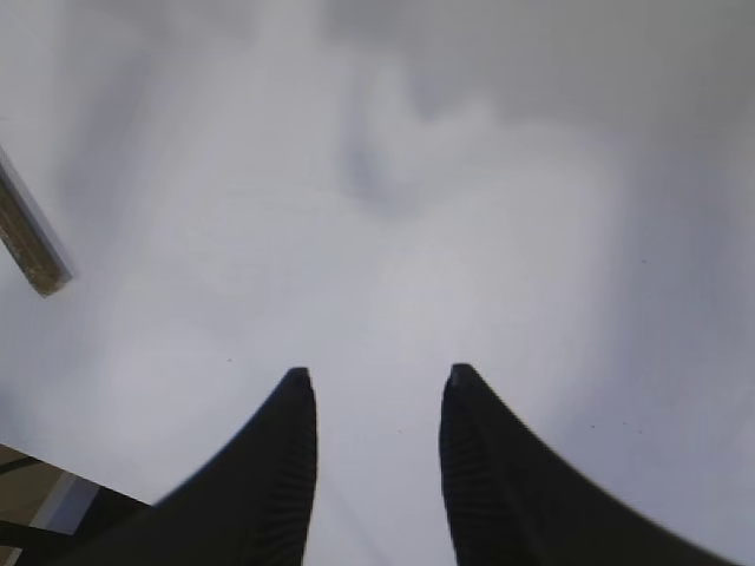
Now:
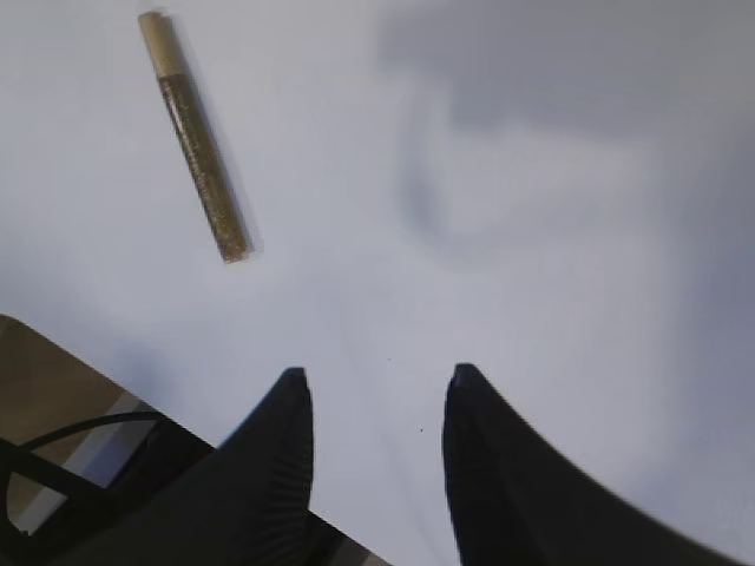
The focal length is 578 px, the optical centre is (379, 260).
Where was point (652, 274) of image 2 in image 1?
[450, 221]
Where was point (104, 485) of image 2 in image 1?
[69, 536]
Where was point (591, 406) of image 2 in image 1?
[429, 364]
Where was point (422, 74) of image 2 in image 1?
[182, 66]
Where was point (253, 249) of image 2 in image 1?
[70, 276]
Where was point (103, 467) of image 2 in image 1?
[65, 519]
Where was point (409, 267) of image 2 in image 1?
[224, 263]
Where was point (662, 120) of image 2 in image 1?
[418, 66]
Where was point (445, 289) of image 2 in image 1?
[263, 278]
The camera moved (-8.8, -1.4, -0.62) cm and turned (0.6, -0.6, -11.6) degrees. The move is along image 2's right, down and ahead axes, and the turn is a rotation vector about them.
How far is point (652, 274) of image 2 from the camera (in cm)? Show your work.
Same point in image 1: (450, 221)
Lens distortion: small
With the camera's turn undone = (450, 221) rotated by (-0.6, 0.6, 11.6) degrees = (462, 243)
Disparity in x = 462 - 652 = -190 px
Pixels from centre = 462 - 379 = 83 px
Depth = (focal length * move right - pixels from centre * move ahead) / disparity = (578 * (-8.8) - 83 * (-0.62)) / (-190) = (-5086.4 - (-51.46)) / (-190) = -5034.94 / (-190) = 26.5 cm
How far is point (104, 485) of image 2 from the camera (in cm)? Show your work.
Same point in image 1: (69, 536)
Lens distortion: small
With the camera's turn undone = (69, 536) rotated by (-0.6, 0.6, 11.6) degrees = (26, 474)
Disparity in x = 26 - 104 = -78 px
Pixels from centre = 26 - 379 = -353 px
Depth = (focal length * move right - pixels from centre * move ahead) / disparity = (578 * (-8.8) - (-353) * (-0.62)) / (-78) = (-5086.4 - 218.86) / (-78) = -5305.26 / (-78) = 68.0 cm
